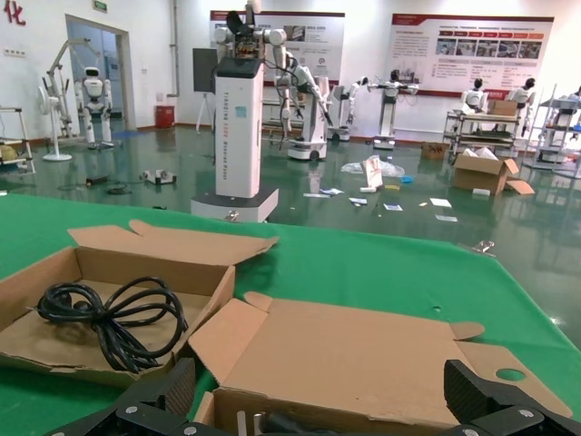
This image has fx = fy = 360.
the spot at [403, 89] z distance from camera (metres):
6.41
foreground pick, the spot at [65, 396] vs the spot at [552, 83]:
spot at [65, 396]
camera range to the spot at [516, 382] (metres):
0.38
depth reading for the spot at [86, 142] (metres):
5.78
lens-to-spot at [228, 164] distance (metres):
2.60
